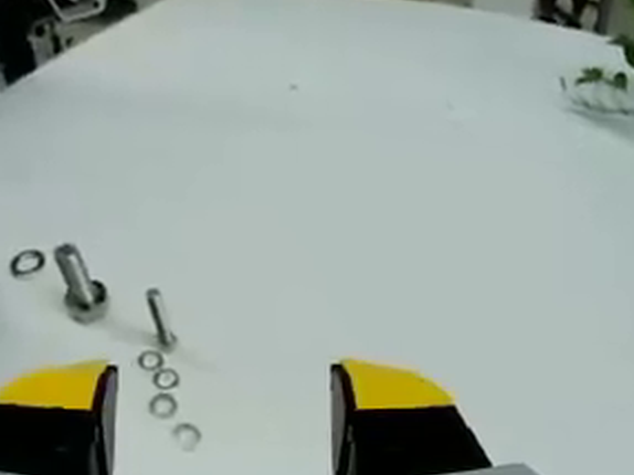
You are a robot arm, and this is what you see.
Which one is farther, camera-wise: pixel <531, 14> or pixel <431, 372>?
That's pixel <531, 14>.

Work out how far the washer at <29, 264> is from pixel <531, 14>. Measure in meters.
3.002 m

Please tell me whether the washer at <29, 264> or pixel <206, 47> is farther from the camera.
Pixel <206, 47> sits farther back.

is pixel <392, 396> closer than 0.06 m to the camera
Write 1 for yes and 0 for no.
0

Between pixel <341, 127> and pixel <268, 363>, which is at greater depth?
Probably pixel <341, 127>.

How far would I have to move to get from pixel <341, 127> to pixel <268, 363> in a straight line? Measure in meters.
Approximately 0.337 m.

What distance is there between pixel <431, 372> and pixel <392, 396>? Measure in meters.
roughly 0.249 m

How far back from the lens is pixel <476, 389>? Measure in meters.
0.314 m, roughly.

